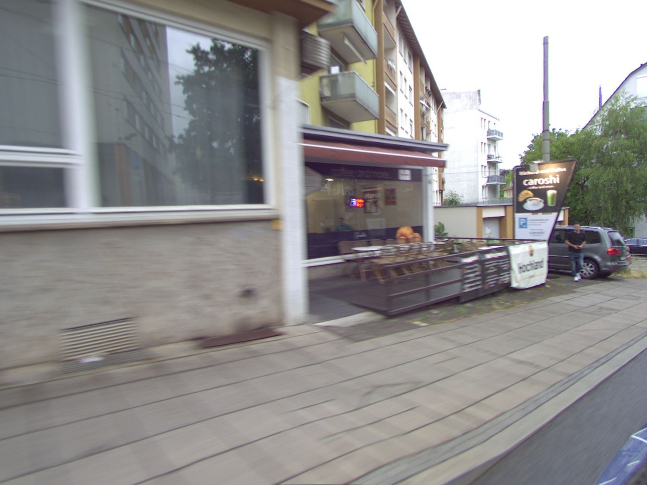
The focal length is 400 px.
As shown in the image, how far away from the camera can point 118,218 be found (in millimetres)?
4493

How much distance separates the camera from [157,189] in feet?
16.6

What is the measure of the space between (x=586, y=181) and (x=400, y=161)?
35530 mm

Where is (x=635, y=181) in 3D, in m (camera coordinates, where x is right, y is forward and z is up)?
(24.28, 31.28, 4.58)

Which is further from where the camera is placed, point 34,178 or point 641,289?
point 641,289

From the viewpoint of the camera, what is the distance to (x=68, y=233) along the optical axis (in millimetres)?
4019

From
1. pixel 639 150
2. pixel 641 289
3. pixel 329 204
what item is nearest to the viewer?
pixel 641 289

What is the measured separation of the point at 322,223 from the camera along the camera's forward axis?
15.4 m

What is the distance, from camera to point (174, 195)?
5.07 metres

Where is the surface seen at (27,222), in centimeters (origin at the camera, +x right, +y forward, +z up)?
(-293, 396, 19)

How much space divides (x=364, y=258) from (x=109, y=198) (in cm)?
600

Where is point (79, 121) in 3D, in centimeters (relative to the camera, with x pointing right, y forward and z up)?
(-258, 422, 123)

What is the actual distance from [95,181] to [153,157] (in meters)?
0.79

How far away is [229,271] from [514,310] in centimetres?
543

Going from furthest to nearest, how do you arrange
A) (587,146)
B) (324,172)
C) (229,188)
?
(587,146), (324,172), (229,188)

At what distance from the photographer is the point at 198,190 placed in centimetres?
538

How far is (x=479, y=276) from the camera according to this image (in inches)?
311

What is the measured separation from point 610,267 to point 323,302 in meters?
10.4

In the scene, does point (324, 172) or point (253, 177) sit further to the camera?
point (324, 172)

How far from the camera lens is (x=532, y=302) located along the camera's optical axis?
8382 millimetres

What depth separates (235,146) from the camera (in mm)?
6540

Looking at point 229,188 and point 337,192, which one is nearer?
point 229,188

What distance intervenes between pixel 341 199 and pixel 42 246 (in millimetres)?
11848
